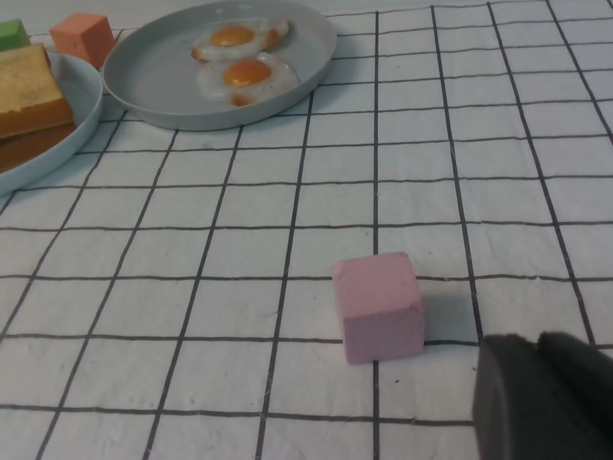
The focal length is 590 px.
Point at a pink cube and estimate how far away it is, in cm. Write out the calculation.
Position in the image: (380, 306)
Opposite edges: (371, 256), (389, 360)
Size in pixels = sqrt((389 - 371)**2 + (360 - 256)**2) = 106 px
Physical size ~ 4.8 cm
Distance = focal length * physical size / size in pixels = 590 * 4.8 / 106 = 26.7 cm
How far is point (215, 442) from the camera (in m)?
0.253
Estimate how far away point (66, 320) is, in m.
0.315
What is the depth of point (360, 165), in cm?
37.8
